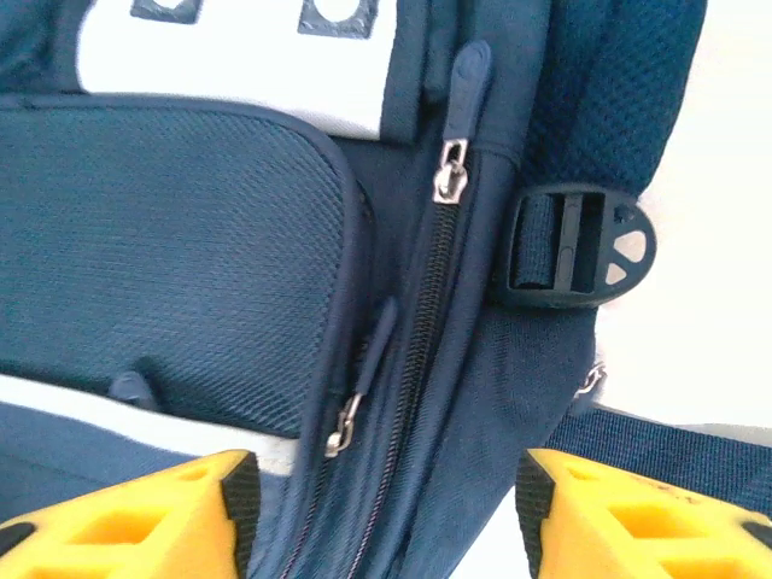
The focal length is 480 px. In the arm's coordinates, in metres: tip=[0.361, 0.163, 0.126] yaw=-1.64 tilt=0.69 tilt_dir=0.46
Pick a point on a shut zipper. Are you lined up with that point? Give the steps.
Shut zipper: at (416, 350)
Where the gripper would land if lowered straight down: (454, 435)
Gap right in the picture ≈ -0.008 m
Gap up in the picture ≈ 0.025 m
Picture right, in the arm's axes = (cos(yaw), sin(yaw)) = (cos(-1.64), sin(-1.64)) = (-0.069, -0.998)
Picture up, in the arm's axes = (-sin(yaw), cos(yaw)) = (0.998, -0.069)
Move = gap right × picture right + gap up × picture up = -0.008 × (-0.069, -0.998) + 0.025 × (0.998, -0.069) = (0.026, 0.006) m
New position = tip + move = (0.361, 0.163) + (0.026, 0.006) = (0.387, 0.169) m
Length of the move = √(0.026² + 0.006²) = 0.027 m
Lined up (within 0.02 m)? 0.027 ≥ 0.02, so no
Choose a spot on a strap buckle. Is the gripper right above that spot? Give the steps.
Strap buckle: at (573, 247)
Where the gripper would land if lowered straight down: (454, 435)
Gap right in the picture ≈ 0.037 m
Gap up in the picture ≈ 0.052 m
Picture right, in the arm's axes = (cos(yaw), sin(yaw)) = (cos(-1.64), sin(-1.64)) = (-0.069, -0.998)
Picture up, in the arm's axes = (-sin(yaw), cos(yaw)) = (0.998, -0.069)
Move = gap right × picture right + gap up × picture up = 0.037 × (-0.069, -0.998) + 0.052 × (0.998, -0.069) = (0.049, -0.041) m
New position = tip + move = (0.361, 0.163) + (0.049, -0.041) = (0.410, 0.122) m
Length of the move = √(0.049² + (-0.041)²) = 0.064 m
Lined up (within 0.02 m)? 0.064 ≥ 0.02, so no
